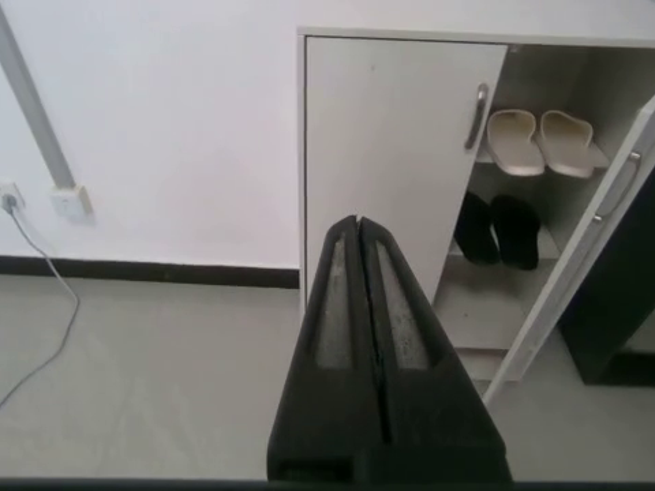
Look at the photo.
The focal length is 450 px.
Question: checking depth order, the point at (516, 383) or the point at (315, 213) nearer the camera?
Answer: The point at (315, 213)

Question: Would the point at (426, 172) be more than 100 centimetres from the camera in this shot? True or false?
Answer: False

Question: For this image, determine the depth of the point at (44, 81). Give it in centimetres.
Answer: 74.9 centimetres

Question: Report the depth value at the point at (572, 366). Give it in centimetres.
Answer: 95.1 centimetres

Question: Next, the distance between the point at (315, 213) and the point at (572, 366). Give it in centimetres.
Answer: 70.5 centimetres

